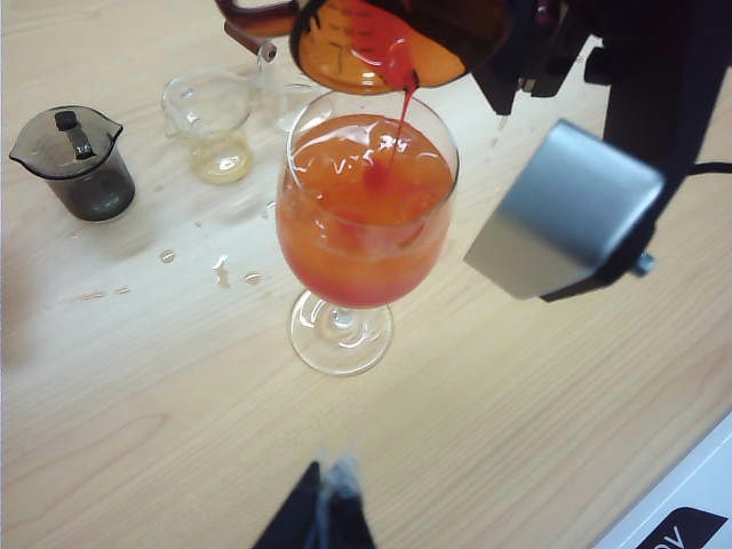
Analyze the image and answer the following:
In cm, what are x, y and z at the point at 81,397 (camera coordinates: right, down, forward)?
(-18.6, 7.7, 33.0)

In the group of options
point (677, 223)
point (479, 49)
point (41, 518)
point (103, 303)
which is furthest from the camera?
point (677, 223)

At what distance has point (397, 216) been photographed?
197 millimetres

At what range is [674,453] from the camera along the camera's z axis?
36.2 cm

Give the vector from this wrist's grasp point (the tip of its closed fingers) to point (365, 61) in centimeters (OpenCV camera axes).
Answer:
(0.6, -10.5, 6.7)

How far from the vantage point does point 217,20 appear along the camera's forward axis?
1.564 ft

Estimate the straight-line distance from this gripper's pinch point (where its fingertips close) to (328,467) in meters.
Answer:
0.251

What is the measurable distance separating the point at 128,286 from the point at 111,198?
6.4cm

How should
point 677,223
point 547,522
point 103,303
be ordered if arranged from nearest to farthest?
point 547,522, point 103,303, point 677,223

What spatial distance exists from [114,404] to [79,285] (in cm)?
8.9

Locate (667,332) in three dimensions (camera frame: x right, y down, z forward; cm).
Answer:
(22.4, 4.3, 40.1)

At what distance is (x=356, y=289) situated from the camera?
21.0 centimetres

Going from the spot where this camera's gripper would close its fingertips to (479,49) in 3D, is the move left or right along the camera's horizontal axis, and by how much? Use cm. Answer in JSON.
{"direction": "right", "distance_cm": 4.1}

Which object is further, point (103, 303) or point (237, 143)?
point (237, 143)

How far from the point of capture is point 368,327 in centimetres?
37.0

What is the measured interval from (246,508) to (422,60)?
274mm

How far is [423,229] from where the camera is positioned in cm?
19.0

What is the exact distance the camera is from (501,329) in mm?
384

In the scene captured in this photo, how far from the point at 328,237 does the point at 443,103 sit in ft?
1.063

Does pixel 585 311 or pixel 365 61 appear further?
pixel 585 311

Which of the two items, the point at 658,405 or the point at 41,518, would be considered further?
the point at 658,405

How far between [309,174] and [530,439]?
0.252 m

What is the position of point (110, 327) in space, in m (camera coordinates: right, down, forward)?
(-0.178, 0.035, 0.351)

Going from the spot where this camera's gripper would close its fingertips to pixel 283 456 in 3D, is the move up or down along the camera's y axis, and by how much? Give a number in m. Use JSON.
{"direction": "down", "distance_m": 0.077}

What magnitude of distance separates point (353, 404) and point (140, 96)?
1.008 ft

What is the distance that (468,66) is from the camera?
16.5 cm

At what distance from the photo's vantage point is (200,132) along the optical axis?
1.379 ft
